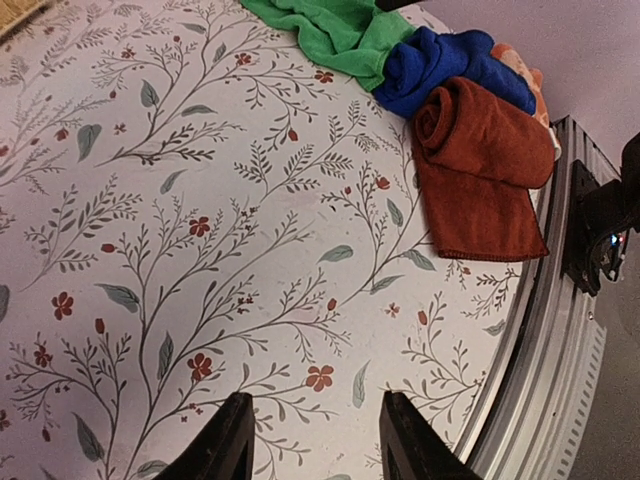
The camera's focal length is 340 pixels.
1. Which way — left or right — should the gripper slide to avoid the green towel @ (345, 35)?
left
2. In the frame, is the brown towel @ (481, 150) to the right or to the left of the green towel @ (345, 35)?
right
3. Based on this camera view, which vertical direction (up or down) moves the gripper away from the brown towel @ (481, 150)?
down
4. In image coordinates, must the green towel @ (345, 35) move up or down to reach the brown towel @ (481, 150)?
down
